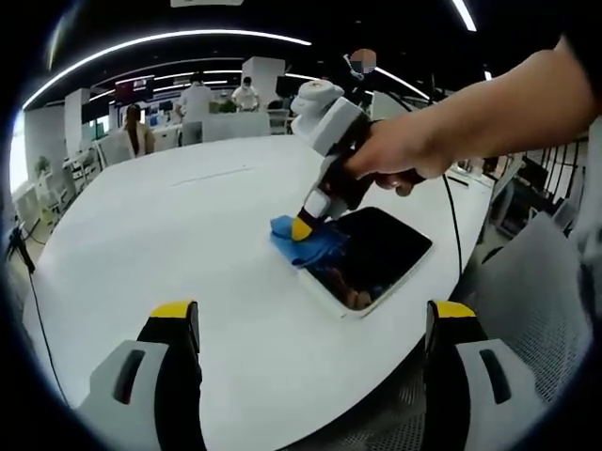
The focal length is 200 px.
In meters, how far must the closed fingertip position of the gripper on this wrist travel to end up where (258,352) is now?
0.10

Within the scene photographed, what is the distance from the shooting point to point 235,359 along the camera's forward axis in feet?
0.50

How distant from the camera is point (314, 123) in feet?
0.60

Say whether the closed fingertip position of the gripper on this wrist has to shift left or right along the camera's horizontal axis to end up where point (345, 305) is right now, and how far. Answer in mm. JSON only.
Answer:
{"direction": "right", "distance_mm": 45}

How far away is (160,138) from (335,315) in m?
3.53

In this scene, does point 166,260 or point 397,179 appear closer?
point 397,179

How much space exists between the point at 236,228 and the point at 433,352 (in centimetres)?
33.0

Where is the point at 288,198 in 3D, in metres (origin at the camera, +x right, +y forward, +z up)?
(-0.046, 0.449, 0.062)

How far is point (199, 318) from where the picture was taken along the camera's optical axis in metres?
0.18

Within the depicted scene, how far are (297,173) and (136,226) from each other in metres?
0.48

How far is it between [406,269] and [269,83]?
4.92 metres

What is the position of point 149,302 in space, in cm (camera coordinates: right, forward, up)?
(-20.4, 18.0, -9.7)

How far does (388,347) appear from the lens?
0.17 metres

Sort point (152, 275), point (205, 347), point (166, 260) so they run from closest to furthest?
point (205, 347) → point (152, 275) → point (166, 260)

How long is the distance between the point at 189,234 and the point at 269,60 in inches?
196.94

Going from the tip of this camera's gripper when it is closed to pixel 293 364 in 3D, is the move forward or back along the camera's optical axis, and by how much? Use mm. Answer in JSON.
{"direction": "forward", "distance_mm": 32}

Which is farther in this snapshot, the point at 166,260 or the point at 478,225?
the point at 478,225

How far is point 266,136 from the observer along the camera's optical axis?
122.0 centimetres

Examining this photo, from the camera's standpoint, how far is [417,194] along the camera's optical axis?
56.8cm

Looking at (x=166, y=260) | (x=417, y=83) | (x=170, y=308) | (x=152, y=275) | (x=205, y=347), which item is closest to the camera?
(x=170, y=308)

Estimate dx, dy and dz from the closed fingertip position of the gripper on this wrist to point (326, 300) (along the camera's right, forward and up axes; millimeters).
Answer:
(24, 100, -37)

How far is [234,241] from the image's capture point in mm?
305

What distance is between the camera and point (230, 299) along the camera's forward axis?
213mm

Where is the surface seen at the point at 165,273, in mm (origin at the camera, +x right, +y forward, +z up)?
(-205, 225, -68)

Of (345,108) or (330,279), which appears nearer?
(345,108)

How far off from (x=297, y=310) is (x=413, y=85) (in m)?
5.35

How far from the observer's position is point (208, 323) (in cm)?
17.9
